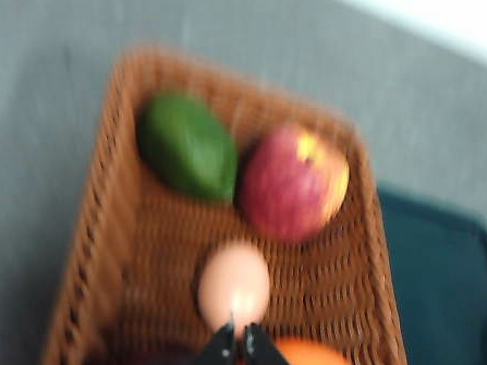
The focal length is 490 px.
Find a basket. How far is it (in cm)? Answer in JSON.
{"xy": [144, 236], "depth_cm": 32.1}
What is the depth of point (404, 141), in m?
0.529
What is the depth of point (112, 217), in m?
0.272
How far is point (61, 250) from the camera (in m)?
0.305
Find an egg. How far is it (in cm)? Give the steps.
Position in the image: (235, 281)
Endpoints: (198, 289), (269, 289)
Span in pixels = 269 - 198 = 71 px
Actual span ≈ 4.3 cm
Depth = focal length × actual span / span in pixels = 490 × 4.3 / 71 = 29.7 cm
